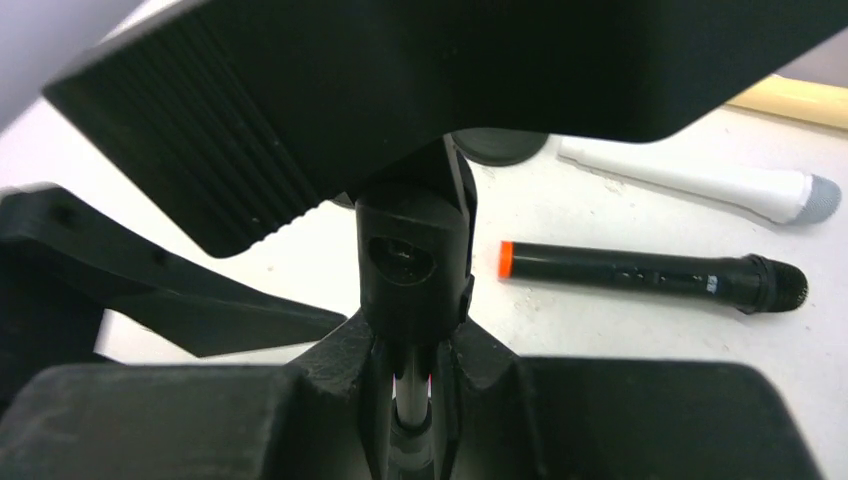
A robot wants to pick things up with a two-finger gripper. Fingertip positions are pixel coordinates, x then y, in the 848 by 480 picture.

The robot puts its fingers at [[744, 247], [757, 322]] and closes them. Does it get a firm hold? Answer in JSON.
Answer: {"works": false, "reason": "off_balance"}

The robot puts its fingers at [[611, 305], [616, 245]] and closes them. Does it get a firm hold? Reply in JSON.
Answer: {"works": true}

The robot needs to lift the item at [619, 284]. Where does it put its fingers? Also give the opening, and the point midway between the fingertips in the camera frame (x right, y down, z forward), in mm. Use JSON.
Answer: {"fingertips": [[633, 308], [635, 248]], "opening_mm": 55, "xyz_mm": [189, 34, 382]}

